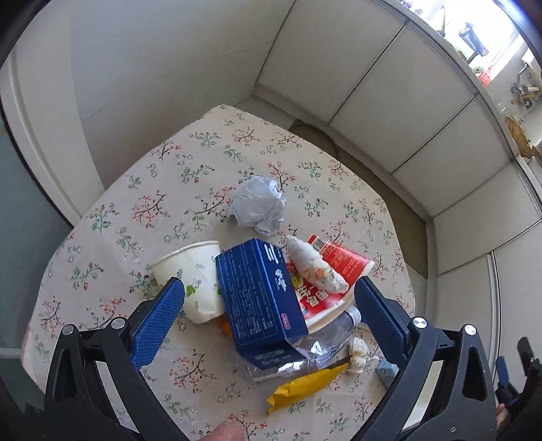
Width-wise, the rolled tissue comes in at 3.2 centimeters.
The estimated distance from the white paper cup at (190, 271) to the dark blue carton at (257, 299) is 7.7 centimeters.
Of the yellow wrapper and the floral tablecloth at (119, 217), the shallower in depth is the yellow wrapper.
Straight-line distance, the red instant-noodle bowl at (339, 265) to the yellow wrapper at (305, 387): 15.3 centimeters.
